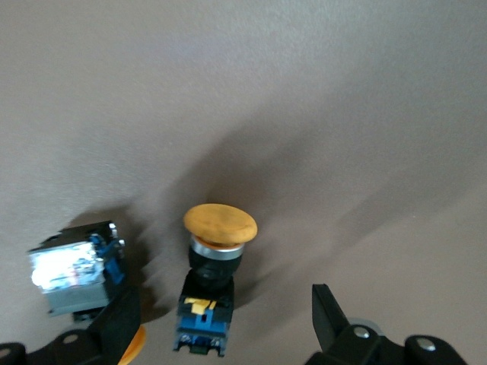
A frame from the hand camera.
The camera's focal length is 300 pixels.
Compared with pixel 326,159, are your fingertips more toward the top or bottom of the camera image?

bottom

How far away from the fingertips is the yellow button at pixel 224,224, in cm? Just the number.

4

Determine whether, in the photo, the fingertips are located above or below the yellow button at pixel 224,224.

below

